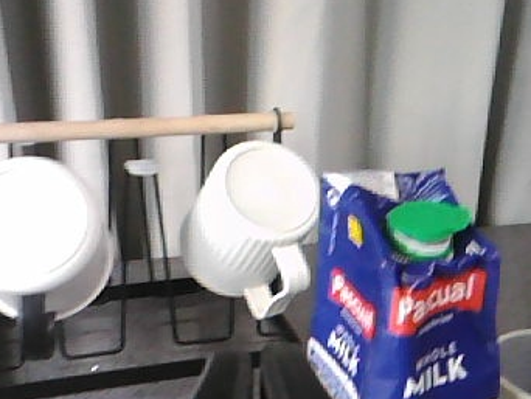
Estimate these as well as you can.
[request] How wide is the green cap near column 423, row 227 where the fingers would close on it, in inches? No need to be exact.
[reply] Approximately 1 inch.
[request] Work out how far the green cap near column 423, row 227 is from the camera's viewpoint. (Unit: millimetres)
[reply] Approximately 321 millimetres.
